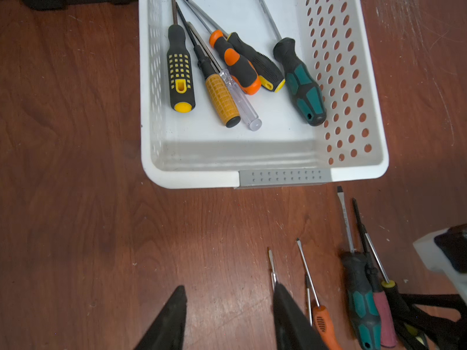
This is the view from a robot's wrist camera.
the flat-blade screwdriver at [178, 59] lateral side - left
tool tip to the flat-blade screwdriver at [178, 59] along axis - 17.5 centimeters
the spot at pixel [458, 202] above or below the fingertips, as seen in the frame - above
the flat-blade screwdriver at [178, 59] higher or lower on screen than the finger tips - higher
